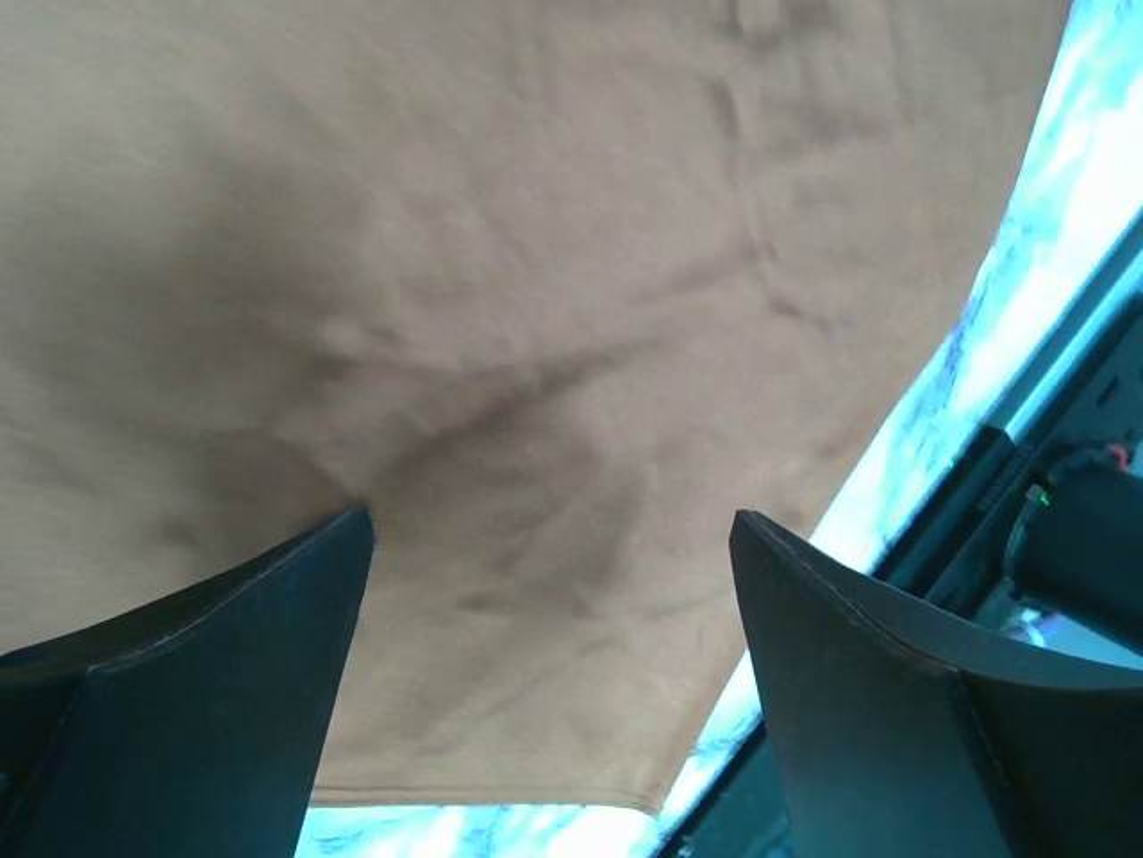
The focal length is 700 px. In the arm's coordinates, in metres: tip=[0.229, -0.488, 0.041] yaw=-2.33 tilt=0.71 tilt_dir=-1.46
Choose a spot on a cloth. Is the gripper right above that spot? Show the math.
Cloth: at (558, 281)
Going straight down, the gripper lands at: (501, 485)
Gap right in the picture ~ 0.015 m
Gap up in the picture ~ 0.048 m
Picture right, in the arm's axes = (cos(yaw), sin(yaw)) = (cos(-2.33), sin(-2.33)) = (-0.688, -0.725)
Picture up, in the arm's axes = (-sin(yaw), cos(yaw)) = (0.725, -0.688)
Move = gap right * picture right + gap up * picture up = 0.015 * (-0.688, -0.725) + 0.048 * (0.725, -0.688) = (0.024, -0.044) m
Goal = tip + move = (0.229, -0.488) + (0.024, -0.044) = (0.253, -0.532) m
Length of the move = sqrt(0.024**2 + (-0.044)**2) = 0.050 m
Lined up (within 0.02 m)? 0.050 >= 0.02, so no
